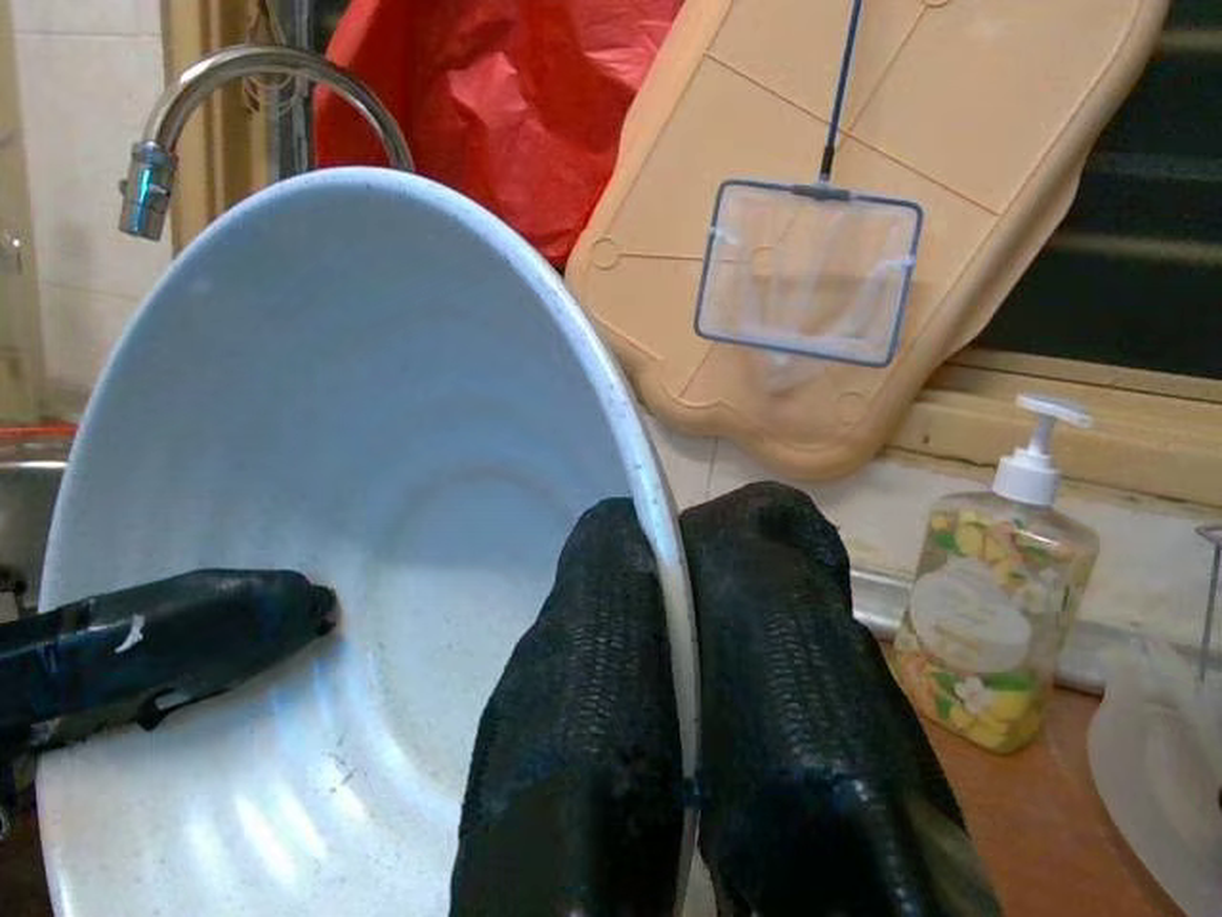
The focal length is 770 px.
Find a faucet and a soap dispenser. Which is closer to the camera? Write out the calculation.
Faucet: at (146, 190), depth ≈ 46.2 cm
Soap dispenser: at (1003, 572), depth ≈ 38.9 cm
Compare the depths: 38.9 < 46.2
Closer to the camera: soap dispenser
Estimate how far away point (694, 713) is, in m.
0.069
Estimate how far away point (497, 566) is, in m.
0.162
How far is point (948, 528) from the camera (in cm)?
41.2
